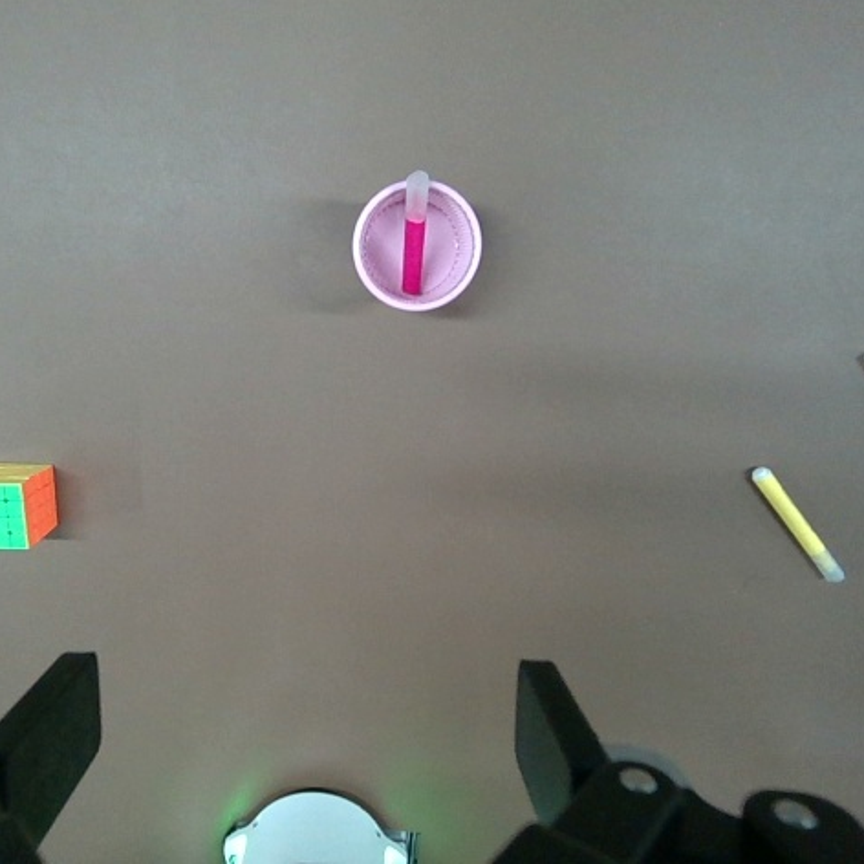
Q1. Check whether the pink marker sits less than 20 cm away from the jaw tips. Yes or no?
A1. No.

